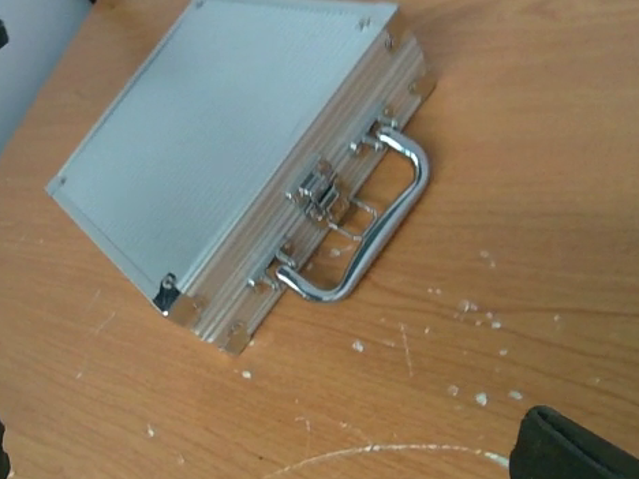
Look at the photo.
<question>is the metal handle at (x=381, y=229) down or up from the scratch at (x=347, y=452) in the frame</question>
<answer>Up</answer>
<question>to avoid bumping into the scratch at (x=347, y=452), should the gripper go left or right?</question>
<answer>Left</answer>
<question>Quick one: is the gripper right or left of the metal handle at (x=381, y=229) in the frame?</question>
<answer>Left</answer>
